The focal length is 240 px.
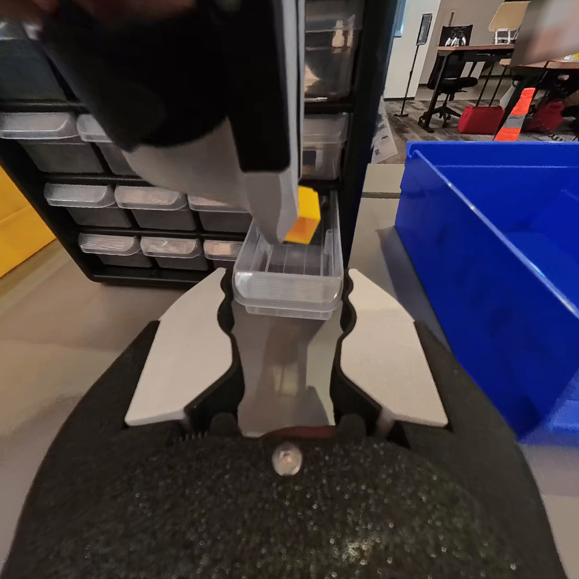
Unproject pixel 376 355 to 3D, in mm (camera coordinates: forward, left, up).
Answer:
(77, -27, -21)

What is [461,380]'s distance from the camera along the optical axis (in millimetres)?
69

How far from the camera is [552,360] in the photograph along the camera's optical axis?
11.1cm

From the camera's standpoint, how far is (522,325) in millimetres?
128

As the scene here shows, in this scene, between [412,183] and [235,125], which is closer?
[235,125]

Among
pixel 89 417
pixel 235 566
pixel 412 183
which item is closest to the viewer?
pixel 235 566

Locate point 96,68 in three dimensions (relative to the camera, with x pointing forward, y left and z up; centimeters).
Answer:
(4.6, 3.6, 4.2)

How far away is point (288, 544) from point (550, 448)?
0.685 ft

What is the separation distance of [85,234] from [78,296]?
0.236ft

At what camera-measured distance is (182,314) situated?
0.303ft

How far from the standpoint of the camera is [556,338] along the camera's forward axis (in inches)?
4.28

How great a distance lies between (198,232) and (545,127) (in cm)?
485.4

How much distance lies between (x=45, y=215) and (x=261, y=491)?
0.27 metres

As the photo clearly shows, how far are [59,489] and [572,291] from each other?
39.2 centimetres

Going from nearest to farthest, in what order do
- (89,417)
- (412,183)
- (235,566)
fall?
(235,566)
(89,417)
(412,183)

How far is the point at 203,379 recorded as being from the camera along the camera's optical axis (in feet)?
0.23

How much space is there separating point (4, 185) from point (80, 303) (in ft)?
0.54

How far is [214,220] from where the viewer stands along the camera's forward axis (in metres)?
0.21

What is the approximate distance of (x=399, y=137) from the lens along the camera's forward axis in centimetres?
331.5

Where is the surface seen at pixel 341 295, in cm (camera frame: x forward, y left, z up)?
(12.1, -2.6, -0.3)

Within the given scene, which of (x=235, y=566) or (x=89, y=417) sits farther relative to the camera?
(x=89, y=417)

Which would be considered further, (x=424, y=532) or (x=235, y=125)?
(x=235, y=125)

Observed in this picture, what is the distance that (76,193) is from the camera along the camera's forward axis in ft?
0.64
